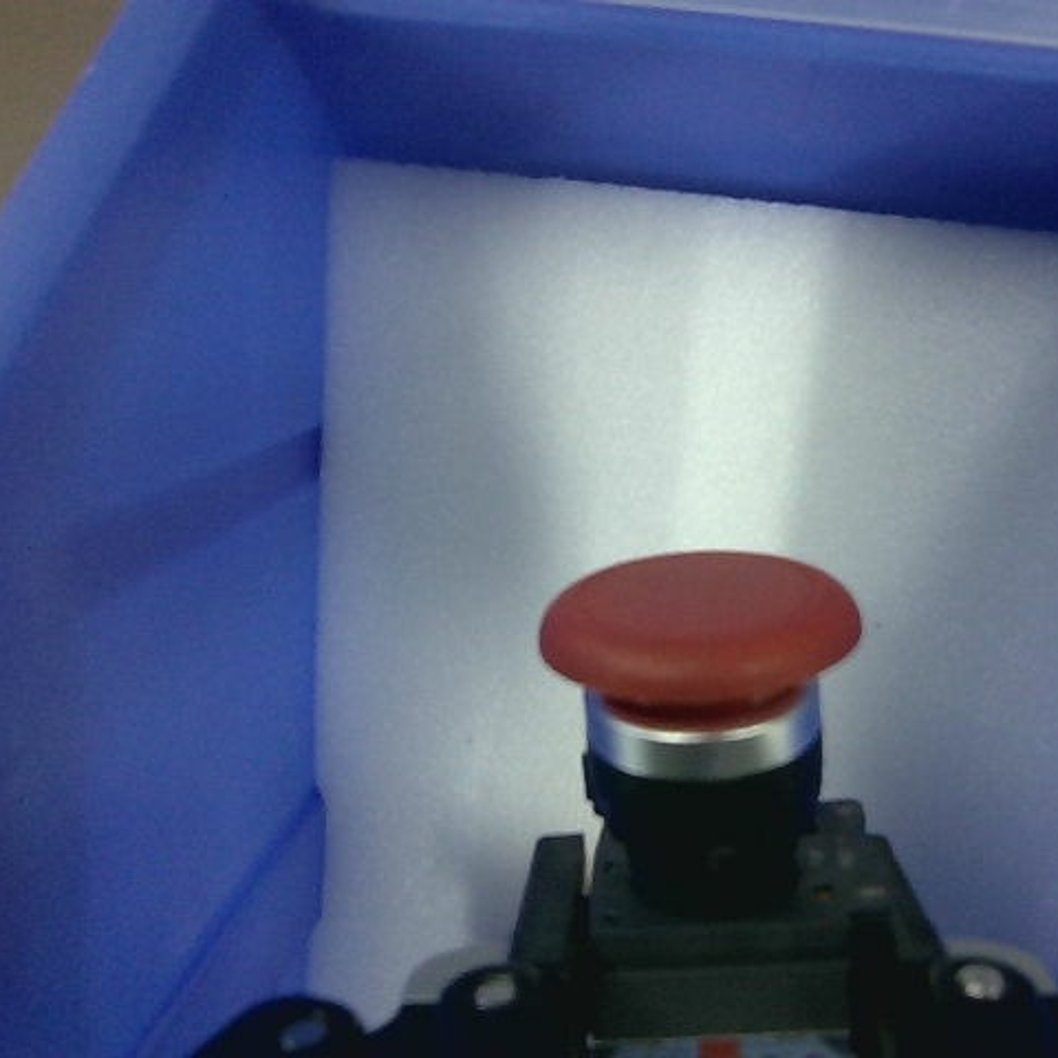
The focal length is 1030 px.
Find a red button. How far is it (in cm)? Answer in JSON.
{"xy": [710, 629], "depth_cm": 12.8}
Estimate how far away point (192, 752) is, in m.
0.173
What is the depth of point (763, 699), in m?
0.128
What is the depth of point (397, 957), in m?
0.242
